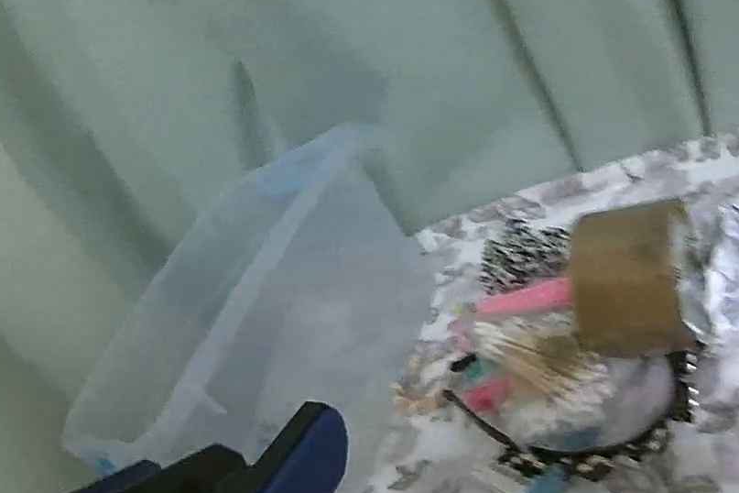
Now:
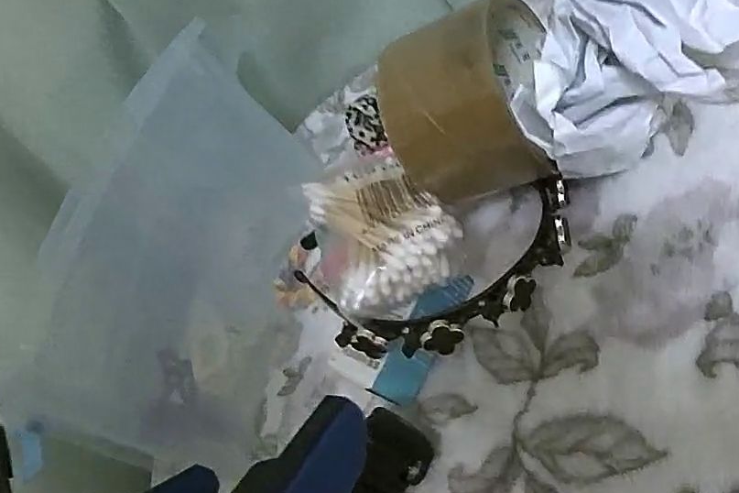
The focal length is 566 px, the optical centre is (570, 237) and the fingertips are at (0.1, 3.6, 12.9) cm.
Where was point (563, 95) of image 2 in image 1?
[724, 298]
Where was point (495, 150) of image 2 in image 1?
[658, 329]
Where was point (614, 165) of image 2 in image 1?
[738, 348]
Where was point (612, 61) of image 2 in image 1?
out of view
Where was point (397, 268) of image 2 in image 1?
[568, 411]
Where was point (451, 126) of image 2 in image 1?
[625, 303]
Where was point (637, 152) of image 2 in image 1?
out of view
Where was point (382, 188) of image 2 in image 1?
[557, 341]
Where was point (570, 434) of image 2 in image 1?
out of view
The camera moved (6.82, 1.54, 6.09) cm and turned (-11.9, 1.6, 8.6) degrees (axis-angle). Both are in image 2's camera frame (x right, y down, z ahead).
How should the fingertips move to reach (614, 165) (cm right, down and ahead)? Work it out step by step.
Same point in image 1: (738, 348)
Lens distortion: too large to triangulate
Estimated depth ≈ 24.7 cm
Right of the camera = (x - centre x) · depth / focal length = (614 - 570) · 24.7 / 566 = 1.9 cm
Down from the camera = (y - centre y) · depth / focal length = (165 - 237) · 24.7 / 566 = -3.1 cm
From the fingertips = (right, down, depth) - fingertips = (1.9, -3.1, 24.7) - (0.1, 3.6, 12.9) = (1.8, -6.7, 11.8) cm
Would closing now pinch that exact spot? no
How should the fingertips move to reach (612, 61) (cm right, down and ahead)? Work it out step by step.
Same point in image 1: out of view, so can't triangulate
Estimated depth ≈ 20.2 cm
Right of the camera ≈ 1.5 cm
Down from the camera ≈ -6.5 cm
From the fingertips = (right, down, depth) - fingertips = (1.5, -6.5, 20.2) - (0.1, 3.6, 12.9) = (1.4, -10.1, 7.3) cm
Would closing now pinch that exact spot? no
